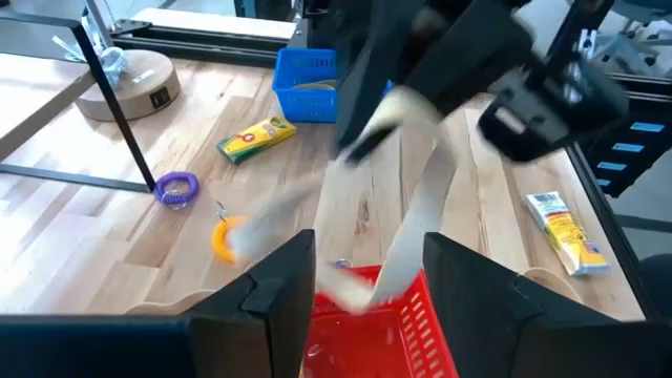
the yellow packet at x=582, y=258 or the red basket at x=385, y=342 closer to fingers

red basket

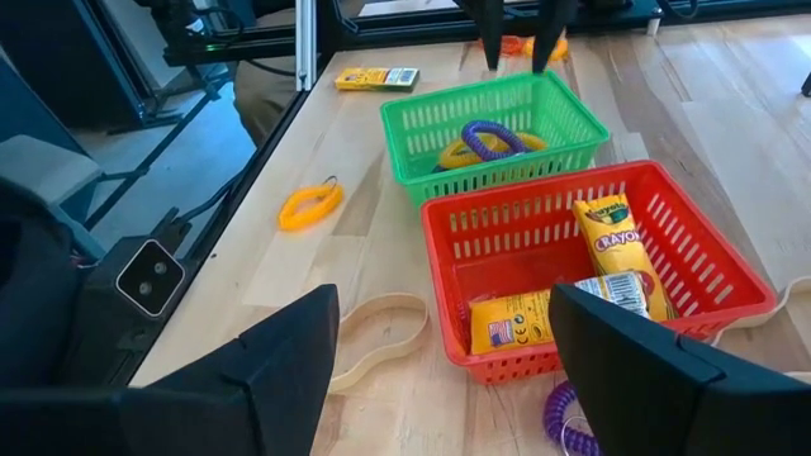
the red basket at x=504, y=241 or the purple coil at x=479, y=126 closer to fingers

red basket

